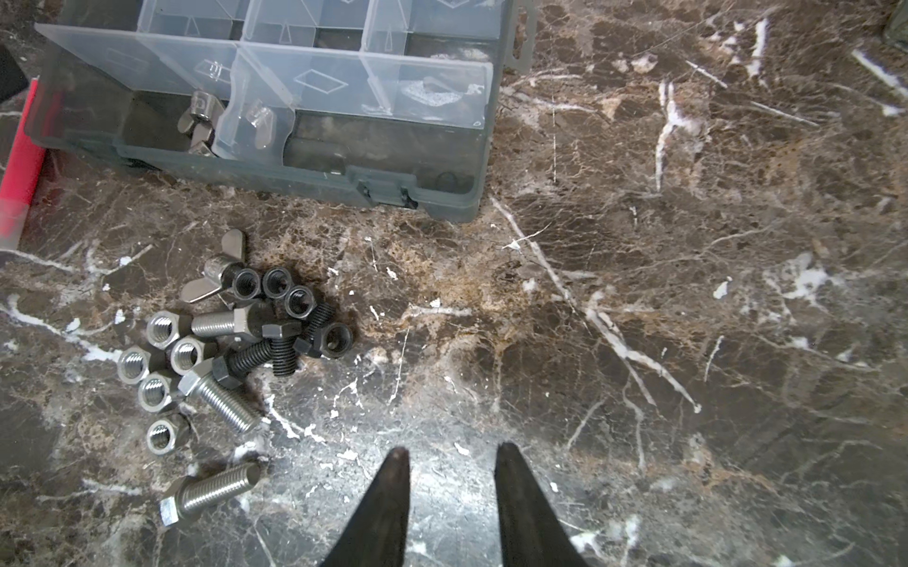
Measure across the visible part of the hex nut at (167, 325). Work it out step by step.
Actual size ≈ 2.9 cm
Endpoints: (147, 338), (185, 315)
Size in pixels = √((185 − 147)² + (338 − 315)²) = 44 px
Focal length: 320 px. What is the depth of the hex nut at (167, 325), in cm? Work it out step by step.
Distance from the camera = focal length × actual size ÷ size in pixels = 320 × 2.9 ÷ 44 = 21.1 cm
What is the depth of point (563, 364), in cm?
19.7
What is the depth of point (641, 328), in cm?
19.5
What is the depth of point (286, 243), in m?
0.229
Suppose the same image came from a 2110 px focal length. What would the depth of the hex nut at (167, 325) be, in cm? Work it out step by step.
Distance from the camera = focal length × actual size ÷ size in pixels = 2110 × 2.9 ÷ 44 = 139.1 cm
